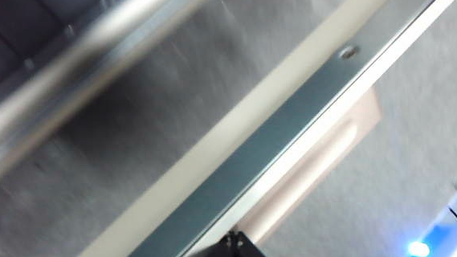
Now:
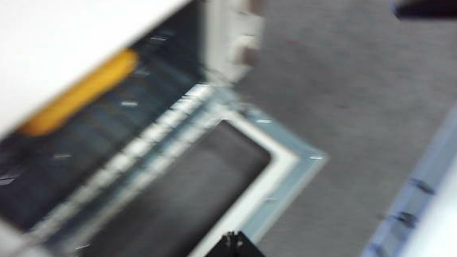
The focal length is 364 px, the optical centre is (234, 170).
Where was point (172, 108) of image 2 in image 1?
out of view
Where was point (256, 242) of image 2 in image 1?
[293, 213]
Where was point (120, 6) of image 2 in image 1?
out of view
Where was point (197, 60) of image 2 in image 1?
out of view
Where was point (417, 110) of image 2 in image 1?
out of view
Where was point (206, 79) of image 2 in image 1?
out of view
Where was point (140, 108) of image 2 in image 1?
out of view
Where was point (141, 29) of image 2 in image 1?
out of view
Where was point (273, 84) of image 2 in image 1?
out of view
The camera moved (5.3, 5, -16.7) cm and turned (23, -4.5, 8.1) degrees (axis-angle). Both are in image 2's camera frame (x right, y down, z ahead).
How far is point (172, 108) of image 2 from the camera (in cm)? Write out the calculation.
Same point in image 1: out of view, so can't triangulate
Depth by eye ≈ 47.7 cm
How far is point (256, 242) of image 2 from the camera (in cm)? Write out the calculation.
Same point in image 1: (293, 213)
Lens distortion: small
Corrected for the turn = (293, 213) rotated by (-23, 4.5, -8.1) degrees = (351, 367)
Disparity in y = 367 - 242 = 125 px
Pixels from centre = 367 - 170 = 197 px
Depth = (focal length × move down - pixels from centre × move ahead) / disparity = (364 × 5 - 197 × (-16.7)) / 125 = (1820 - (-3289.9)) / 125 = 5109.9 / 125 = 40.9 cm
